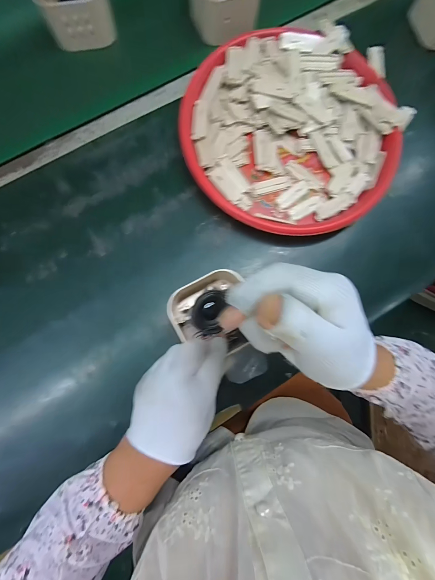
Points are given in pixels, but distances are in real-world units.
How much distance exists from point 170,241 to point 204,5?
1.114 ft

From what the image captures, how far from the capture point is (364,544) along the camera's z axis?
171 mm

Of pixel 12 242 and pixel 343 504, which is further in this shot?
pixel 12 242

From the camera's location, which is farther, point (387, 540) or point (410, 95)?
point (410, 95)

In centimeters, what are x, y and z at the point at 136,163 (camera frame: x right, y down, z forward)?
(-11.0, -17.3, 35.5)

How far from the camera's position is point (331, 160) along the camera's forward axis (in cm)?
36.7

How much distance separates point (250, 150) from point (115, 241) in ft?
0.73

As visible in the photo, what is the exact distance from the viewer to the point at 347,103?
0.37 m

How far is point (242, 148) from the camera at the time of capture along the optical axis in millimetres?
362

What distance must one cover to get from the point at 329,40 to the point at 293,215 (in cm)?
24.6

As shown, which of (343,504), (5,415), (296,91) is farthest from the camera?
(296,91)

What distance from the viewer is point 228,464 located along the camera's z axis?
0.833ft

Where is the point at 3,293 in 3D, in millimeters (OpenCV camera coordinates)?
(-270, 5, 328)

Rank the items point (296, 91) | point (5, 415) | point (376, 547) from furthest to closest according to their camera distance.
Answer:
point (296, 91), point (5, 415), point (376, 547)

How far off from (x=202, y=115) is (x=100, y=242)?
21.7 cm

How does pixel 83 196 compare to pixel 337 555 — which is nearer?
pixel 337 555

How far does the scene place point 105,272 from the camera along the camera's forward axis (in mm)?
342

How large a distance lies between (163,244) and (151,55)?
0.32m

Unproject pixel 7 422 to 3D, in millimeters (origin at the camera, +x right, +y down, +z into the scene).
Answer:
(-258, 163, 320)

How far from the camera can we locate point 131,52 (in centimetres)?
40.8

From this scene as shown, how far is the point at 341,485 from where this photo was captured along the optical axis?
0.21m

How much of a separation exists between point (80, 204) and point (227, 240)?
0.20 metres

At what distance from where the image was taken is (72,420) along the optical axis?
327 millimetres
